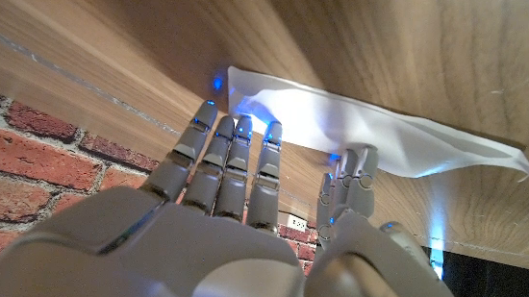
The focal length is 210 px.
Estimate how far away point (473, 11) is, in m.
0.071
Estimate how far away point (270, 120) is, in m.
0.155
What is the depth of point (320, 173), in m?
0.270
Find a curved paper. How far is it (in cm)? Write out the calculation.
Location: (377, 131)
Edge pixels: (228, 96), (475, 165)
Size in the image = √((475 - 228)² + (165 - 96)²) = 256 px
Actual size ≈ 17.7 cm
Depth = focal length × actual size / size in the image = 210 × 17.7 / 256 = 14.5 cm
